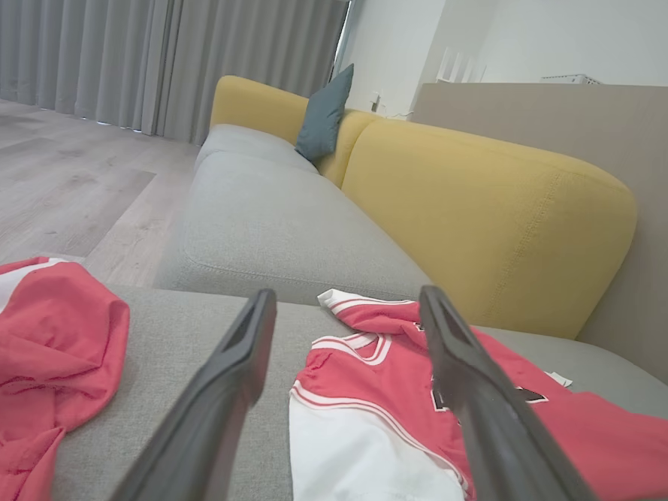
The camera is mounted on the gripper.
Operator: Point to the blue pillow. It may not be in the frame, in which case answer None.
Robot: (324, 116)
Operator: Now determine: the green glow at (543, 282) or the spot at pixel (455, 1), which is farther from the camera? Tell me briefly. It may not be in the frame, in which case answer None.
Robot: None
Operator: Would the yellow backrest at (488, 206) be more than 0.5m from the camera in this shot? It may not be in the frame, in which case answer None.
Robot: Yes
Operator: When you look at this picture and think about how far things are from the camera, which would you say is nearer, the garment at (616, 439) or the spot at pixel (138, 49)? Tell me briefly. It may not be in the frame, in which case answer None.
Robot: It looks like the garment at (616, 439) is nearer.
